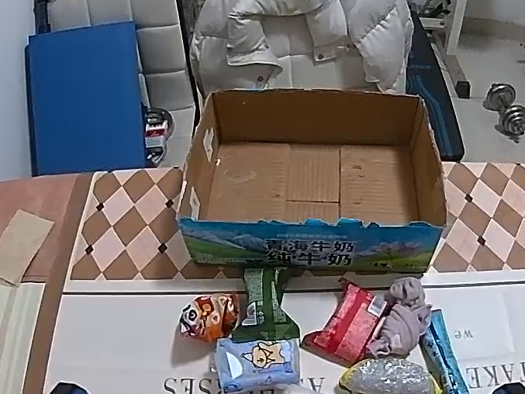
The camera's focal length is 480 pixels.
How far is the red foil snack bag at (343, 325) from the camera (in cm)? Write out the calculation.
Real span ≈ 9.3 cm
Edge pixels: (329, 356), (362, 288)
Apparent span = √((362 - 329)² + (356 - 288)²) = 76 px
Distance from the camera = focal length × real span / apparent span = 480 × 9.3 / 76 = 58.7 cm
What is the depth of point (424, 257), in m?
0.60
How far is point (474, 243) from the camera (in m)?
0.66
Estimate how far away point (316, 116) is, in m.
0.72
